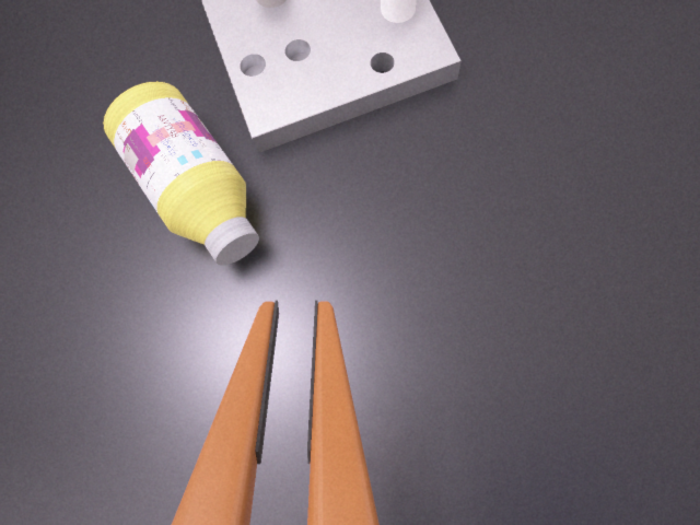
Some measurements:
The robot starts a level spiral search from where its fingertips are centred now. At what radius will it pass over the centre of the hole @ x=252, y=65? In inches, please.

around 8.7in

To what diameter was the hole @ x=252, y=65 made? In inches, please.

around 0.7in

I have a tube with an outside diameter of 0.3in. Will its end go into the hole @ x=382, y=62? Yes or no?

yes

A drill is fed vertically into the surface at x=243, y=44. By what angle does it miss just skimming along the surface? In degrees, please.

around 90 deg

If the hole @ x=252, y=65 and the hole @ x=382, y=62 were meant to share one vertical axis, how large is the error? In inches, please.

around 3.5in

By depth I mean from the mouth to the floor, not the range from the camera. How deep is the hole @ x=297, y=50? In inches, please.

around 0.6in

